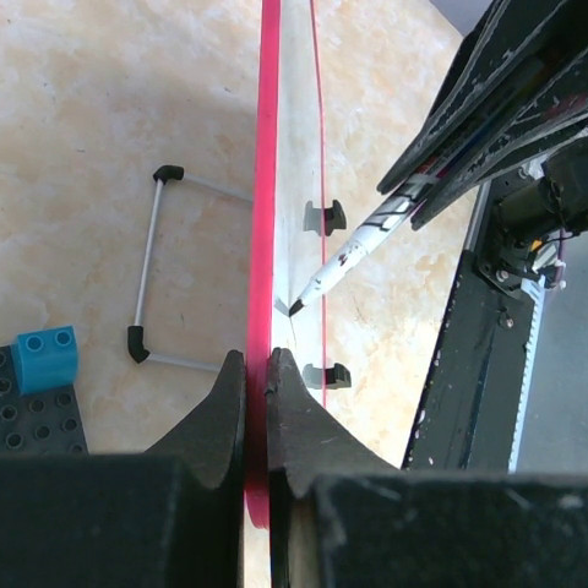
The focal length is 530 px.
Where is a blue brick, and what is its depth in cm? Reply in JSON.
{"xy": [44, 352], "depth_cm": 29.7}
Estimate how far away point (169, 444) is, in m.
0.084
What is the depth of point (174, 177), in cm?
41.6
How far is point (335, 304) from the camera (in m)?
0.470
